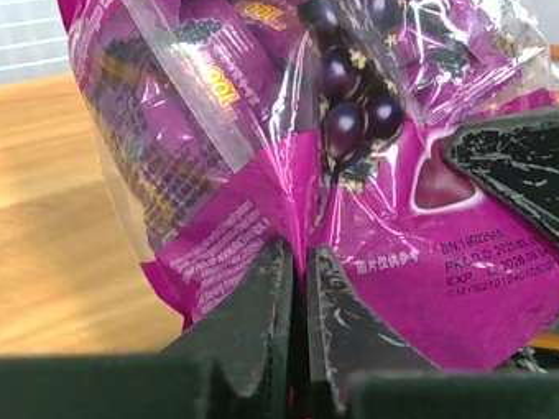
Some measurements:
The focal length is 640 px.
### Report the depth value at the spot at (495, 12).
17.6 cm

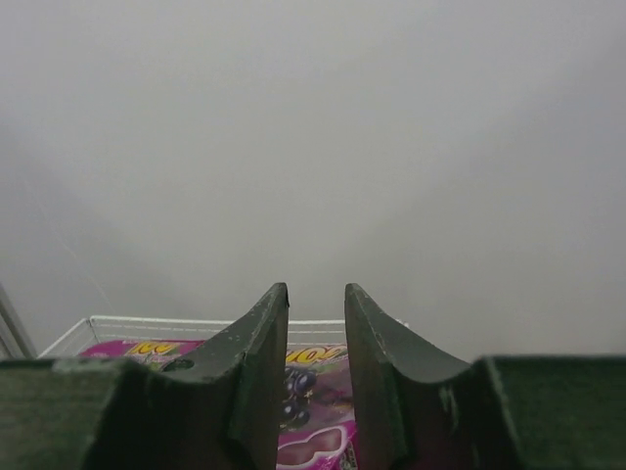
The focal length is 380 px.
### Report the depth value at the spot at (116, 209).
50.8 cm

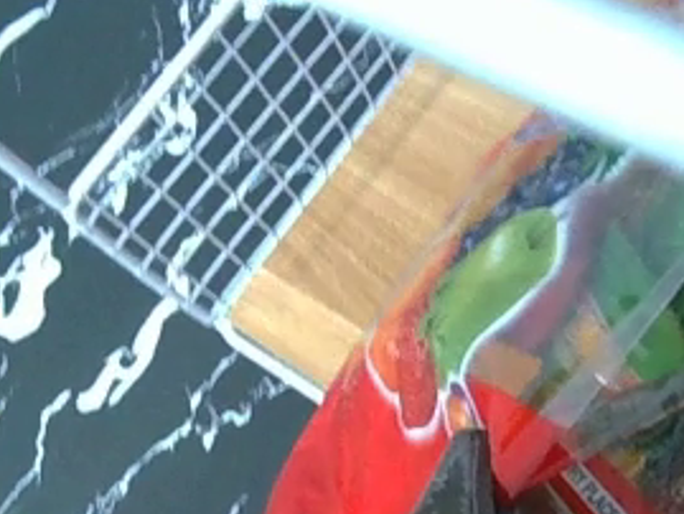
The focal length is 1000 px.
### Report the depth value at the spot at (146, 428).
31.7 cm

